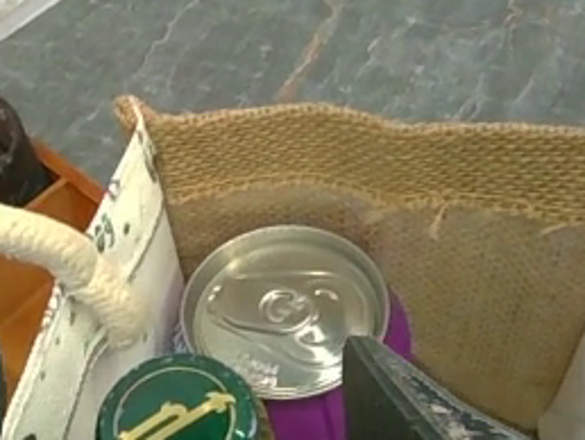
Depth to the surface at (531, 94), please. 44.1 centimetres
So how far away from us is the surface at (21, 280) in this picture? 36.5 centimetres
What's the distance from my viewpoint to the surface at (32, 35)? 50.2 centimetres
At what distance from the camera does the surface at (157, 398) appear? 14.2 centimetres
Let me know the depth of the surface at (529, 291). 24.6 centimetres
